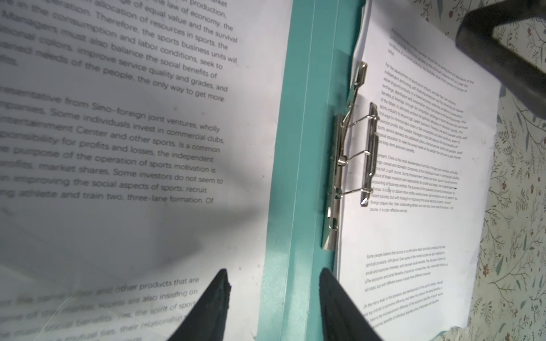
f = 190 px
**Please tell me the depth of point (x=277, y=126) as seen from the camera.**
The depth is 5.0 in.

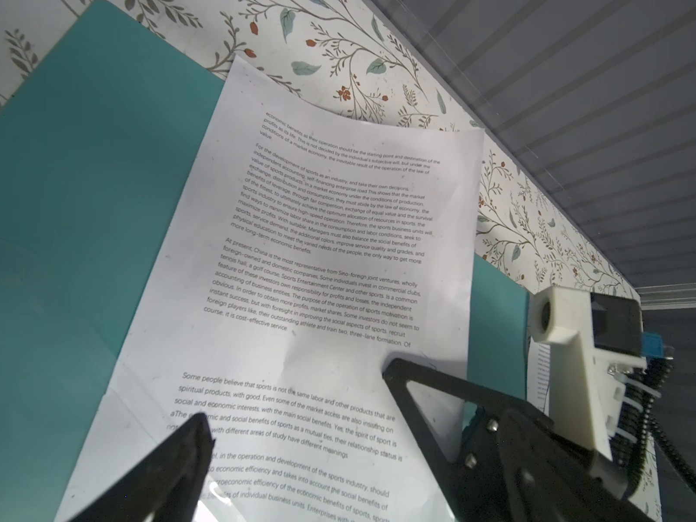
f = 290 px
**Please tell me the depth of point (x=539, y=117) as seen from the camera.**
The depth is 16.4 in.

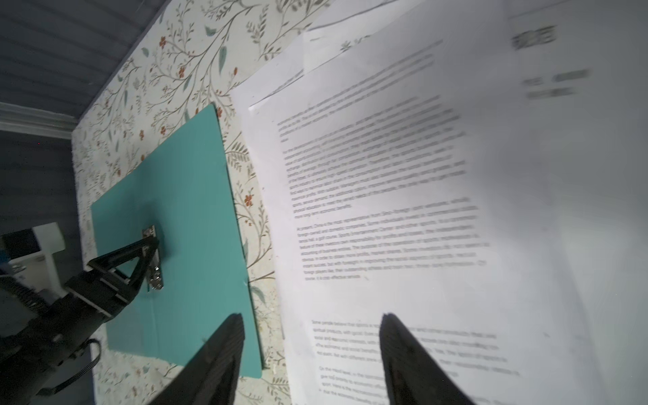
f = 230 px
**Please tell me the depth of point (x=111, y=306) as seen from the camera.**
The depth is 10.8 in.

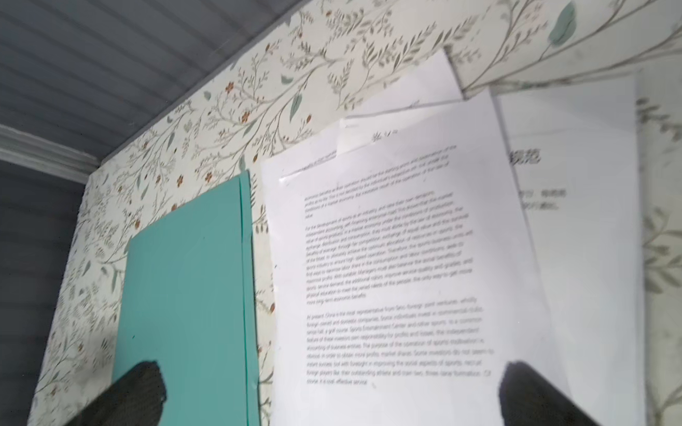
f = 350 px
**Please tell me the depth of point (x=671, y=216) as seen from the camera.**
The depth is 7.1 in.

